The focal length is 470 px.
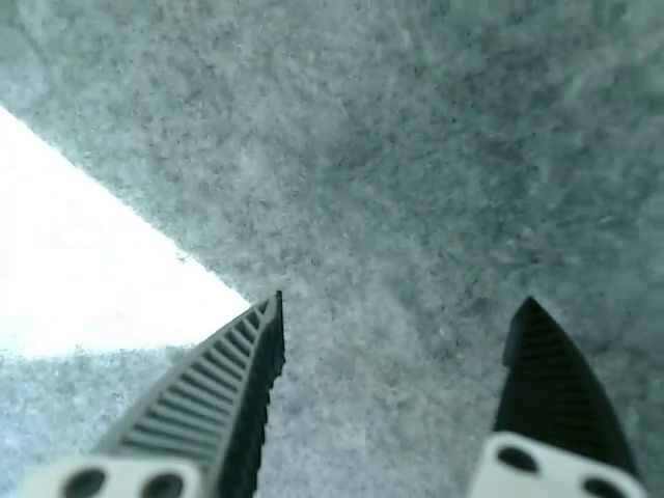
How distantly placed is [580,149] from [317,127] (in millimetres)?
83

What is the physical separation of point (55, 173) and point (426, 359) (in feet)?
0.471

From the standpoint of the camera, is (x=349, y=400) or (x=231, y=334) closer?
(x=231, y=334)

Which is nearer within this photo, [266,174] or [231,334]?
[231,334]

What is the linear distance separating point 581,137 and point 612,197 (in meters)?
0.022

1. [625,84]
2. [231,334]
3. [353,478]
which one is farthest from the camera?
[353,478]

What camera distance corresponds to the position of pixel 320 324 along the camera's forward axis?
0.166 m

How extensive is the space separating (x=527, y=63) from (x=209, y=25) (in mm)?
99

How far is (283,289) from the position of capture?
16.4 cm

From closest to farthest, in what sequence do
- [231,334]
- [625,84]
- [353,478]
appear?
1. [231,334]
2. [625,84]
3. [353,478]

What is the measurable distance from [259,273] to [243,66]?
68 mm

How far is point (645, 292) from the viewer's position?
0.158 meters

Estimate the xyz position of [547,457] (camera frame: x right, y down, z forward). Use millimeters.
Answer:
(34, 32, 73)

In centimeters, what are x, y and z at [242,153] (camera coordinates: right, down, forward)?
(-2.9, -3.3, 15.5)

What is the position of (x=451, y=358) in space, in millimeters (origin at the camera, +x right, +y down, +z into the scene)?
(42, 38, 166)

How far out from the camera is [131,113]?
0.154 m

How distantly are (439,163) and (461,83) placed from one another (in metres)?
0.025

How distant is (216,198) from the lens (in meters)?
0.158

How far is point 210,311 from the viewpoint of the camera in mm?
167

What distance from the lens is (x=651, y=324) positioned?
160 millimetres

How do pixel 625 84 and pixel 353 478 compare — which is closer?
pixel 625 84

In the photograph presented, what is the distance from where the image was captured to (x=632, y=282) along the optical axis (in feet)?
0.515

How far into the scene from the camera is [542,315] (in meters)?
0.116
